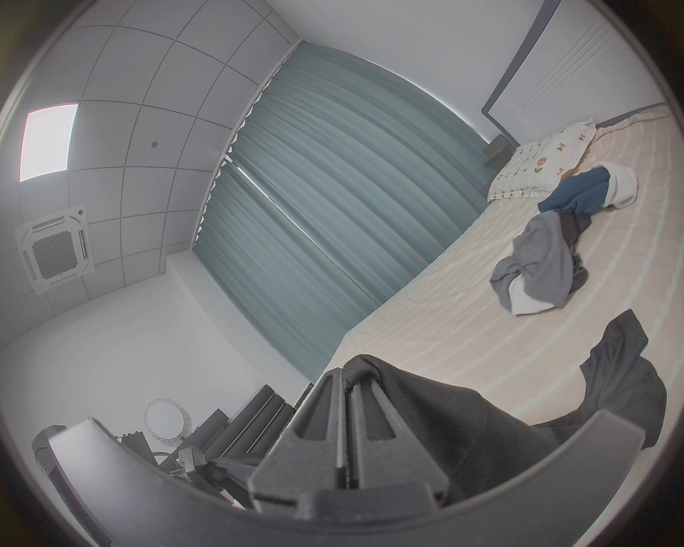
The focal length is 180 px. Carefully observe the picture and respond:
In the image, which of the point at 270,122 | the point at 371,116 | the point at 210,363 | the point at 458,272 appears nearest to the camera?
the point at 458,272

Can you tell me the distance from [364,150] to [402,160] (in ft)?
1.103

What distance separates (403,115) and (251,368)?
3.183m

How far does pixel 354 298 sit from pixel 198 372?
225.6cm

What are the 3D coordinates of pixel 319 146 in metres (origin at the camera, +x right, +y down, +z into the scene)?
(-0.206, -1.182, 1.500)

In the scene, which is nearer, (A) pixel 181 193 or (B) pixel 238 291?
(A) pixel 181 193

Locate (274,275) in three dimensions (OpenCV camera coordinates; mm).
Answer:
(-786, 21, 2092)

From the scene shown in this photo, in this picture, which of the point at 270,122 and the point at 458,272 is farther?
the point at 270,122

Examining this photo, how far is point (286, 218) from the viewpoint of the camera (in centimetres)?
182.7

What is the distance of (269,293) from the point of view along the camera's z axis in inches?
86.81

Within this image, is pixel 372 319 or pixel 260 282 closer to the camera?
pixel 372 319

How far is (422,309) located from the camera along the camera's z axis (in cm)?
76.5

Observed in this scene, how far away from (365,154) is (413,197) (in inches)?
21.68

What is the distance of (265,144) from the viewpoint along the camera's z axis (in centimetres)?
166.1

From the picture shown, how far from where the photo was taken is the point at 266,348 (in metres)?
2.415

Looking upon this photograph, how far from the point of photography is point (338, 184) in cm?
155.4

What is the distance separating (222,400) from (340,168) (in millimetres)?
2995

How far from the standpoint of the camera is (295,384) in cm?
232.8

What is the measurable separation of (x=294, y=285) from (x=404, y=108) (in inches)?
80.19

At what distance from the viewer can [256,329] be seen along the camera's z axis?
251.2cm

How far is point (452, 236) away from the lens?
1.368 meters

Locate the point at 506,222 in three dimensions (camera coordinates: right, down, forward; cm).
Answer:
(72.2, -22.5, 62.5)

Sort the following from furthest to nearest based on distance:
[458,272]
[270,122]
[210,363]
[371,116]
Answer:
[210,363]
[270,122]
[371,116]
[458,272]
